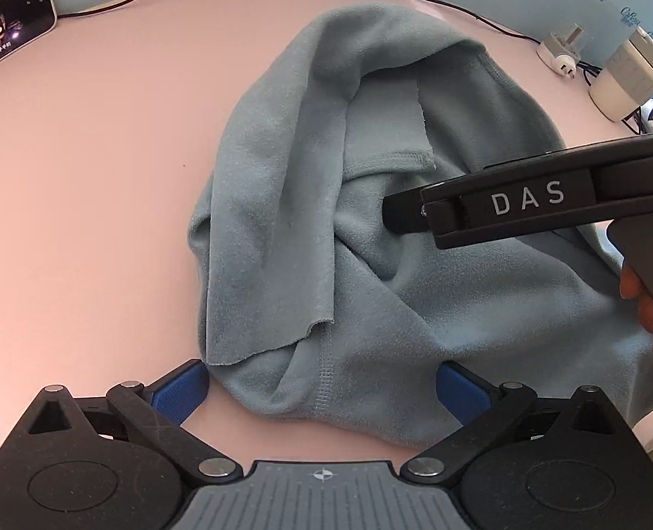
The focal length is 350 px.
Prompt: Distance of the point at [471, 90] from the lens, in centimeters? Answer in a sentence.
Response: The point at [471, 90] lies at roughly 18.3cm from the camera.

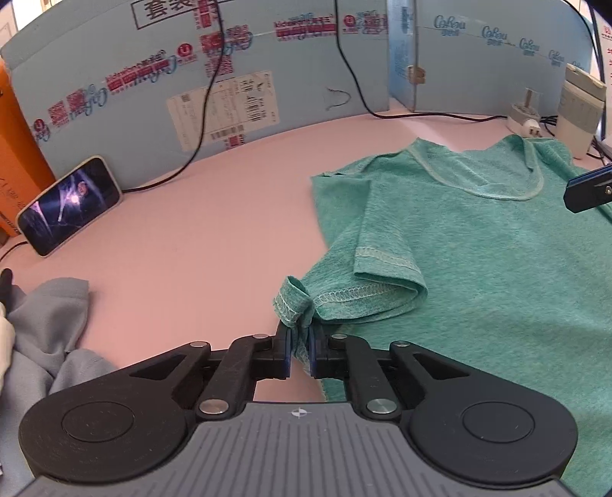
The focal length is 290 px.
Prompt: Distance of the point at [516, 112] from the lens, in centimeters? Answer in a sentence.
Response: The point at [516, 112] lies at roughly 30.0cm from the camera.

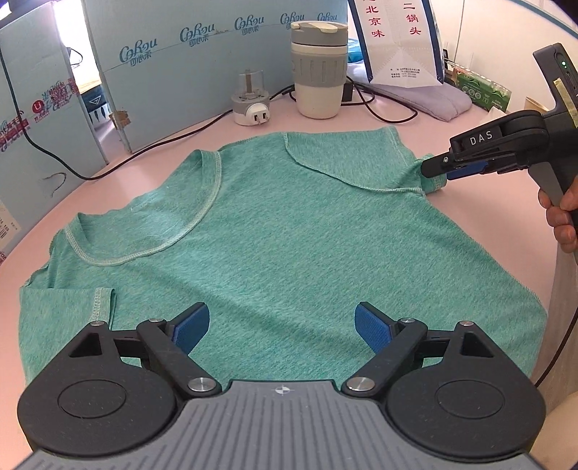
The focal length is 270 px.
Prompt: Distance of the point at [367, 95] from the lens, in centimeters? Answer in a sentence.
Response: The point at [367, 95] lies at roughly 45.1cm from the camera.

